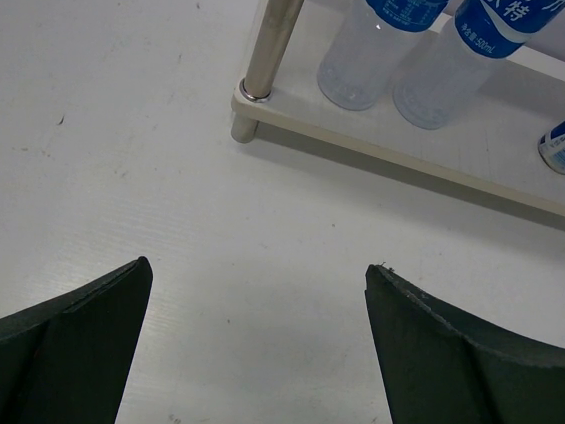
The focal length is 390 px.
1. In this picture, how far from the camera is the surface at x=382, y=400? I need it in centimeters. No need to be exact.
34 cm
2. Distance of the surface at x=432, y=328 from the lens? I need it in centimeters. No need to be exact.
9 cm
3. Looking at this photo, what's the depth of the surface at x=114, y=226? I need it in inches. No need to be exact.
13 in
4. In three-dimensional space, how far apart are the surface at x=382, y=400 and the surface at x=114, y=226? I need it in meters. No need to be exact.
0.28 m
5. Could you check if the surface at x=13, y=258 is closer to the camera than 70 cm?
yep
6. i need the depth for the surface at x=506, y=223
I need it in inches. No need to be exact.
18 in
